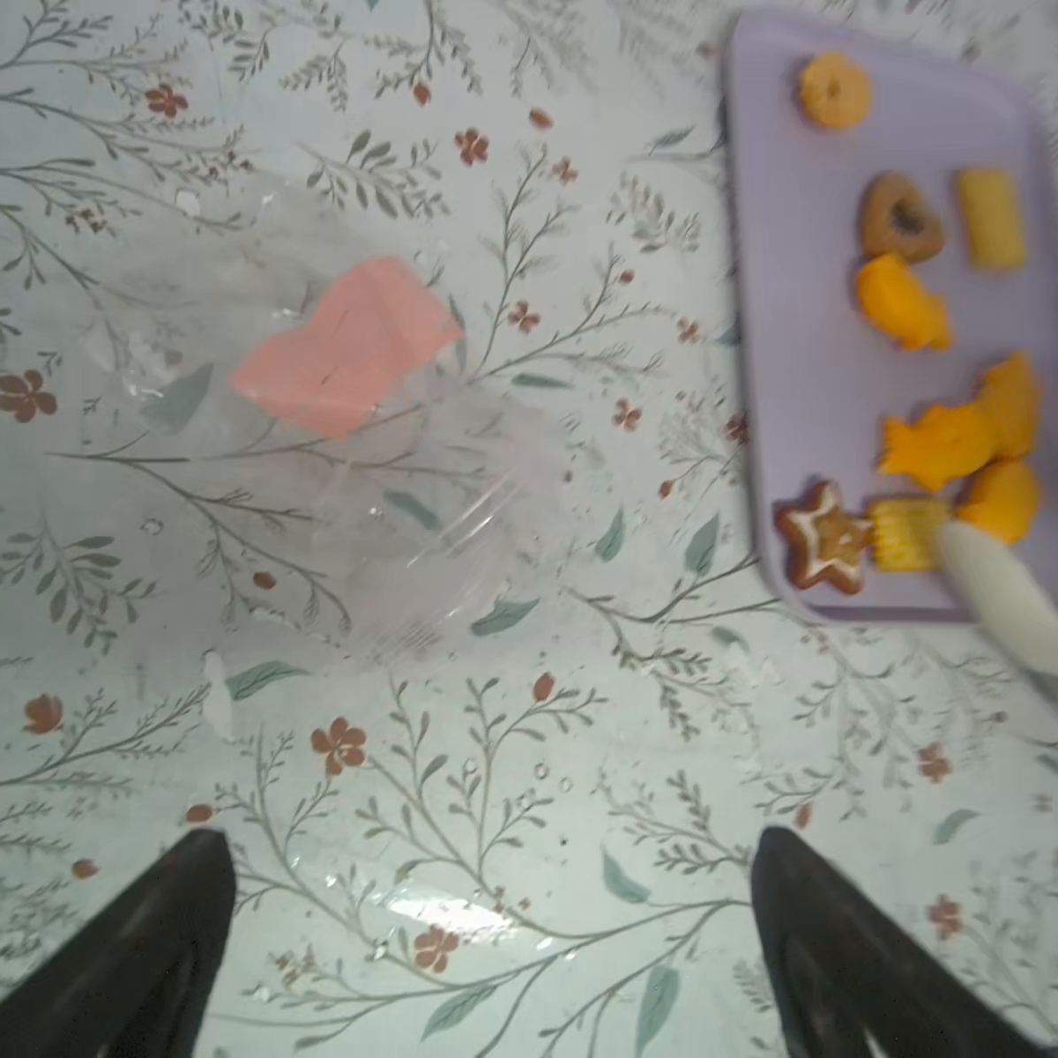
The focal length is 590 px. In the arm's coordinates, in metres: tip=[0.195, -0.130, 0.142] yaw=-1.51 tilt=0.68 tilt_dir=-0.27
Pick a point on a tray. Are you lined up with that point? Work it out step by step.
Tray: at (829, 376)
Going straight down, the gripper lands at: (415, 730)
Error right in the picture: about 0.202 m
Error up in the picture: about 0.150 m
Picture right, in the arm's axes = (cos(yaw), sin(yaw)) = (cos(-1.51), sin(-1.51)) = (0.061, -0.998)
Picture up, in the arm's axes = (-sin(yaw), cos(yaw)) = (0.998, 0.061)
Move = error right * picture right + error up * picture up = 0.202 * (0.061, -0.998) + 0.150 * (0.998, 0.061) = (0.162, -0.192) m
Goal = tip + move = (0.195, -0.130) + (0.162, -0.192) = (0.357, -0.322) m
Distance to move = sqrt(0.162^2 + (-0.192)^2) = 0.251 m
Lined up (within 0.02 m)? 0.251 >= 0.02, so no
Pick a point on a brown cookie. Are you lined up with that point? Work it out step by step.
Brown cookie: at (899, 218)
Going straight down, the gripper lands at: (415, 730)
Error right in the picture: about 0.252 m
Error up in the picture: about 0.236 m
Picture right, in the arm's axes = (cos(yaw), sin(yaw)) = (cos(-1.51), sin(-1.51)) = (0.061, -0.998)
Picture up, in the arm's axes = (-sin(yaw), cos(yaw)) = (0.998, 0.061)
Move = error right * picture right + error up * picture up = 0.252 * (0.061, -0.998) + 0.236 * (0.998, 0.061) = (0.251, -0.237) m
Goal = tip + move = (0.195, -0.130) + (0.251, -0.237) = (0.446, -0.367) m
Distance to move = sqrt(0.251^2 + (-0.237)^2) = 0.345 m
Lined up (within 0.02 m)? 0.345 >= 0.02, so no
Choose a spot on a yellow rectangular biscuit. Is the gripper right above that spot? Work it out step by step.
Yellow rectangular biscuit: at (987, 192)
Going straight down, the gripper lands at: (415, 730)
Error right in the picture: about 0.314 m
Error up in the picture: about 0.259 m
Picture right, in the arm's axes = (cos(yaw), sin(yaw)) = (cos(-1.51), sin(-1.51)) = (0.061, -0.998)
Picture up, in the arm's axes = (-sin(yaw), cos(yaw)) = (0.998, 0.061)
Move = error right * picture right + error up * picture up = 0.314 * (0.061, -0.998) + 0.259 * (0.998, 0.061) = (0.278, -0.298) m
Goal = tip + move = (0.195, -0.130) + (0.278, -0.298) = (0.473, -0.428) m
Distance to move = sqrt(0.278^2 + (-0.298)^2) = 0.408 m
Lined up (within 0.02 m)? 0.408 >= 0.02, so no
